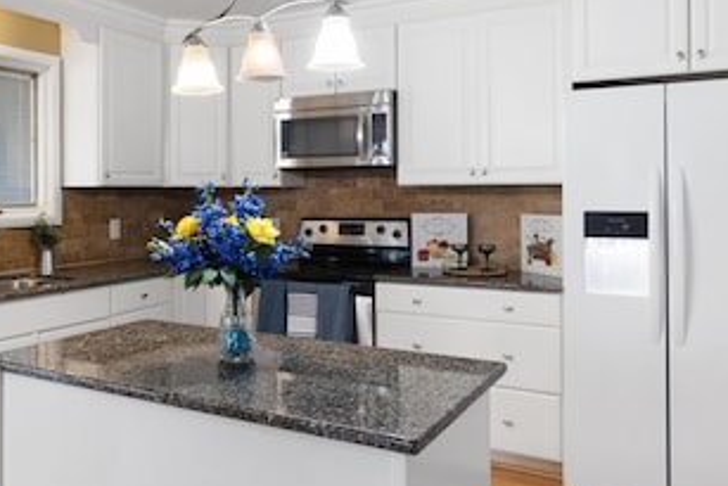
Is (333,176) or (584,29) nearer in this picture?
(584,29)

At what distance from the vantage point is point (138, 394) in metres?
1.70

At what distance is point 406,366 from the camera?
203 cm

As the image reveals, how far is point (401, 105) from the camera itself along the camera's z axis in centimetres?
406

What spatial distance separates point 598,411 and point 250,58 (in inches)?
84.7

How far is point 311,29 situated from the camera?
4228 millimetres

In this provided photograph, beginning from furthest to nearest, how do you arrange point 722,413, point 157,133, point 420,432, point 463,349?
point 157,133, point 463,349, point 722,413, point 420,432

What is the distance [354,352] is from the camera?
216 cm

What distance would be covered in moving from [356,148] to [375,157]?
5.0 inches

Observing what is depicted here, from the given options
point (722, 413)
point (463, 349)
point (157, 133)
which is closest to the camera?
point (722, 413)

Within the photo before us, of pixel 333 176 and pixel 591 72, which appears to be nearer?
pixel 591 72

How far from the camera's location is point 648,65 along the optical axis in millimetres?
3194

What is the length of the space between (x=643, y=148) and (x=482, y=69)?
3.37 feet

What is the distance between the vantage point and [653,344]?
124 inches

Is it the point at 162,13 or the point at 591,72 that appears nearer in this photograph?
the point at 591,72

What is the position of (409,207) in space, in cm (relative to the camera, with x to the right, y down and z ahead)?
(24, -22, 441)

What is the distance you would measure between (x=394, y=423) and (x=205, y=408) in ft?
1.35

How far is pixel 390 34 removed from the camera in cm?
406

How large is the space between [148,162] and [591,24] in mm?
2516

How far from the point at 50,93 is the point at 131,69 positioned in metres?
0.47

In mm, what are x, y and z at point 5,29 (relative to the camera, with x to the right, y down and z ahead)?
(-1879, -1118, 3674)

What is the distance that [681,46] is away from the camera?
314cm

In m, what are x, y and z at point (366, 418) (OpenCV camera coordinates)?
(0.00, 0.35, 1.55)
